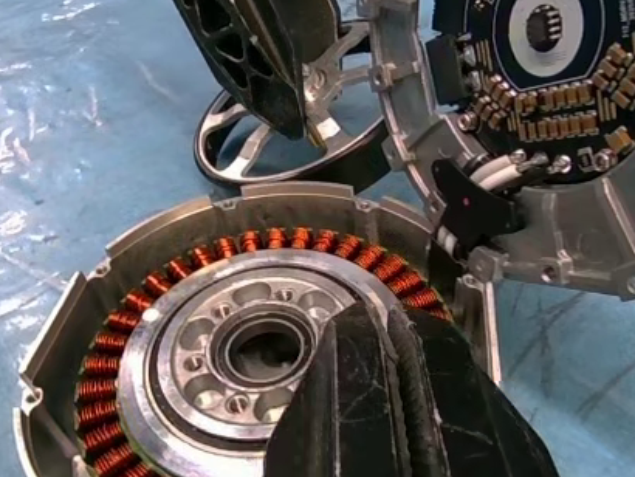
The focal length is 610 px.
Query: Determine whether the surface at column 513, row 68 is positioned at a distance of less than 200 millimeters from the camera. Answer yes or no.
Result: Yes
Query: Is the surface at column 493, row 64 nearer to the camera than the surface at column 423, row 194, or the other way round? Tell me briefly.
Result: That's the surface at column 493, row 64.
Query: I'm checking: the surface at column 110, row 211 further than 100 millimeters from the camera? Answer yes or no.
Result: Yes
Query: Camera-to-surface at column 418, row 214 range? [mm] Tell me briefly.
Result: Around 140 millimeters.
Query: For this image, determine the depth of the surface at column 533, row 220. [mm] Tell me briefly.
Result: Around 114 millimeters.
